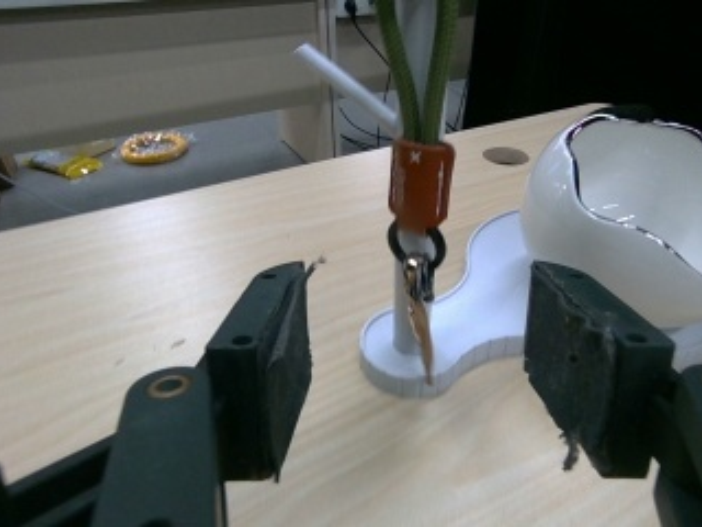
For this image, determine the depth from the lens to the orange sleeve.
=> 0.183 m.
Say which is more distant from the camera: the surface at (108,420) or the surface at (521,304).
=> The surface at (521,304).
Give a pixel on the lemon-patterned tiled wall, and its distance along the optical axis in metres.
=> I can't see the lemon-patterned tiled wall here.
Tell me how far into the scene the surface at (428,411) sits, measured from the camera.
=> 0.245 m.
